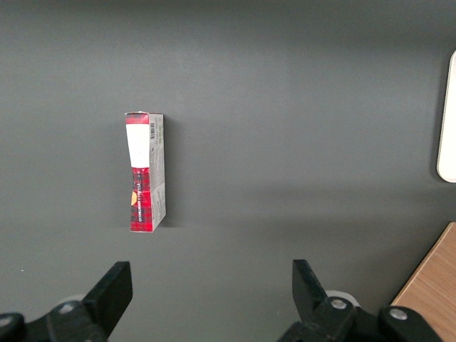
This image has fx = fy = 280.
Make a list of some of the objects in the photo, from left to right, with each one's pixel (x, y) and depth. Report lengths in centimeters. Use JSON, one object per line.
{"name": "red and white box", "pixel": [144, 130], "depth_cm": 42.9}
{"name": "brown wooden board", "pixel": [430, 291], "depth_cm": 52.4}

